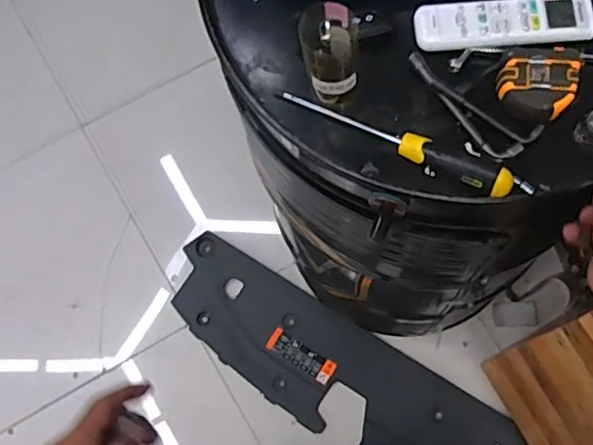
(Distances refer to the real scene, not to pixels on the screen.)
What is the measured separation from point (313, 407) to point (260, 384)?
141 millimetres

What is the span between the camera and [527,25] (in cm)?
59.2

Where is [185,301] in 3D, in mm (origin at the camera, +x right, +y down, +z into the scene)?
(-261, 199, 1443)

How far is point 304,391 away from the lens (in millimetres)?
1356

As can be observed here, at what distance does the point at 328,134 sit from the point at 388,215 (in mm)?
117

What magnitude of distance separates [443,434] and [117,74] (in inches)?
60.00

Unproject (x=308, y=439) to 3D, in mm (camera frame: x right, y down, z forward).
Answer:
(29, 508, 1315)

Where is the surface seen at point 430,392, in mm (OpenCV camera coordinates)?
(321, 408, 1328)

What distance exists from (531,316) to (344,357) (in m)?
0.458

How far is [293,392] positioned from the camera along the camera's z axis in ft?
4.446

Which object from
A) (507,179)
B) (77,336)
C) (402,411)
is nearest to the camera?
(507,179)

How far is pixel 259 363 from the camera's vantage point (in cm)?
139.2

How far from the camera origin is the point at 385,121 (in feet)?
1.977

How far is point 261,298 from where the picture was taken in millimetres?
1436

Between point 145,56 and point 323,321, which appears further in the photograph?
point 145,56

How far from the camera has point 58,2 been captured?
1.978m

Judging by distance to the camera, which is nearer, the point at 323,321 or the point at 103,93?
the point at 323,321

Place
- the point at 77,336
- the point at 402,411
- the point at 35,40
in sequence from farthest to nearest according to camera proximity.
the point at 35,40, the point at 77,336, the point at 402,411

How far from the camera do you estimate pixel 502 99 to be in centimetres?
57.7

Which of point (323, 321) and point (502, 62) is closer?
point (502, 62)

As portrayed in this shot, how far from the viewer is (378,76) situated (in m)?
0.621

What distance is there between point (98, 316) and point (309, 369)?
55.7cm

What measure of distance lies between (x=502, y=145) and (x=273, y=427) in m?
0.978
